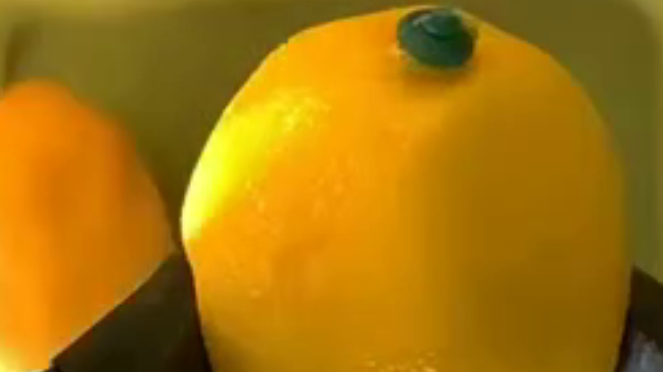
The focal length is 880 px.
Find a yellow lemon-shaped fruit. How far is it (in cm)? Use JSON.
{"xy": [403, 207], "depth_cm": 7.8}
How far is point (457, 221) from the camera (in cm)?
7.9
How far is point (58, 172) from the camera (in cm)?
18.1
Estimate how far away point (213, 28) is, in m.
0.222
